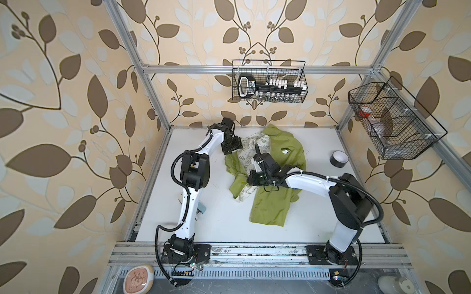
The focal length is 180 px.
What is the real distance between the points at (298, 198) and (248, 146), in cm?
41.0
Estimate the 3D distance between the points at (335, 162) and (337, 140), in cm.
22.4
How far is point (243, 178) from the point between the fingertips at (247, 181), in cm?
2.2
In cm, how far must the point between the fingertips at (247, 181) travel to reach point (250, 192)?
7.0
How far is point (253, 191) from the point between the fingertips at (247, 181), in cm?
7.7
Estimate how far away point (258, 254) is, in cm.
76.6
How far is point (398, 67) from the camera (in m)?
0.876
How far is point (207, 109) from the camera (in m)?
1.148
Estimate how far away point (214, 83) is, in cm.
101.0
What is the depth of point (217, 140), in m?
0.749
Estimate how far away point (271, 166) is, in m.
0.715
